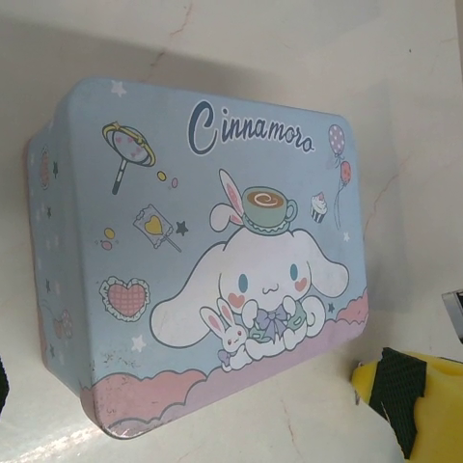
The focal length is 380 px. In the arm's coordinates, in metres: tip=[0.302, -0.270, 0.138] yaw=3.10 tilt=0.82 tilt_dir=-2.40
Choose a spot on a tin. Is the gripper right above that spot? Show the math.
Tin: pixel (193, 251)
Where the gripper would land: (115, 345)
Offset right in the picture ≈ 0.033 m
Offset up in the picture ≈ 0.032 m
Picture right, in the arm's axes = (cos(yaw), sin(yaw)) = (cos(3.10), sin(3.10)) = (-0.999, 0.042)
Picture up, in the arm's axes = (-sin(yaw), cos(yaw)) = (-0.042, -0.999)
Move = offset right × picture right + offset up × picture up = 0.033 × (-0.999, 0.042) + 0.032 × (-0.042, -0.999) = (-0.034, -0.031) m
Target = tip + move = (0.302, -0.270) + (-0.034, -0.031) = (0.268, -0.301) m
Distance to move = √((-0.034)² + (-0.031)²) = 0.046 m
Lined up (within 0.02 m)? 0.046 ≥ 0.02, so no
